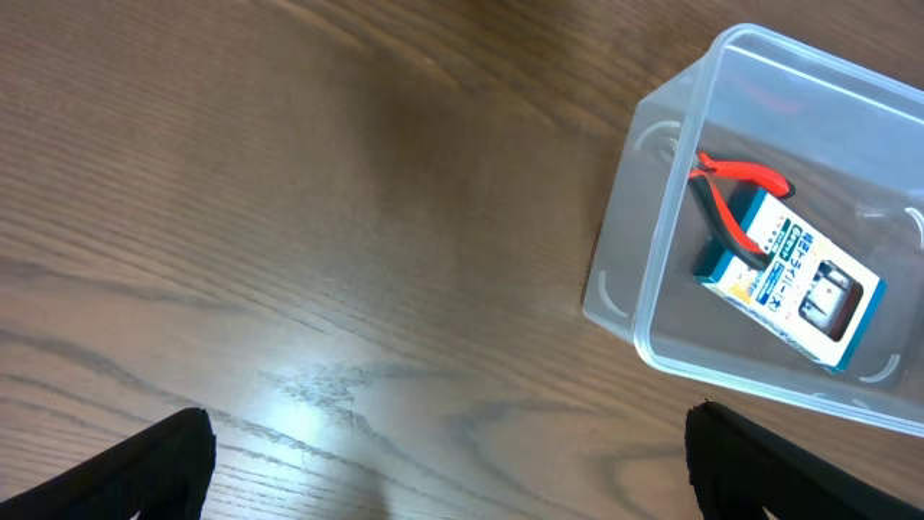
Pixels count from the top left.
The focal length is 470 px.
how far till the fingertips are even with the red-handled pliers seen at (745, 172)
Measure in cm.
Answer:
26.3 cm.
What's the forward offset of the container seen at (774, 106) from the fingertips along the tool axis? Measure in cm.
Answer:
24.8 cm.
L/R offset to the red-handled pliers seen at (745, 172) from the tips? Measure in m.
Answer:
0.204 m to the right.
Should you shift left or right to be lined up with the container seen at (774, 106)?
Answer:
Right.
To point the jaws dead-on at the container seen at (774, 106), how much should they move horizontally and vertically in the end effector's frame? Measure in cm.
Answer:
20.2 cm to the right and 2.9 cm up.
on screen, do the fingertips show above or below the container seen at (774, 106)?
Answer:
Below.
